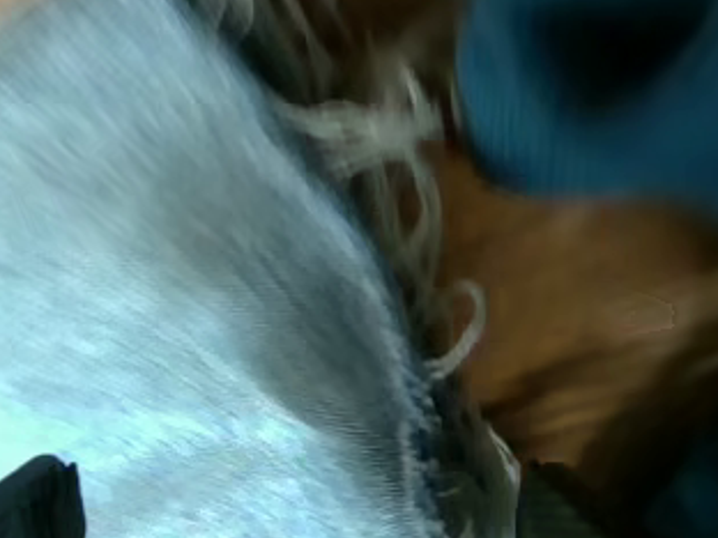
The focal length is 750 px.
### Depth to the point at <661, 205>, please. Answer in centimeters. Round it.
11 cm.

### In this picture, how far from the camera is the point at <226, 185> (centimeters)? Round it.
12 cm.

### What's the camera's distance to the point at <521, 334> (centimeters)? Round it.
12 cm.

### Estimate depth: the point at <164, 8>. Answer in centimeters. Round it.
11 cm.

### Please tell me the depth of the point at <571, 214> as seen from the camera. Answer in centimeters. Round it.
11 cm.

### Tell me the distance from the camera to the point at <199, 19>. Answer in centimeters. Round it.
11 cm.

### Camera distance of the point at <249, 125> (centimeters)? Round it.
12 cm.

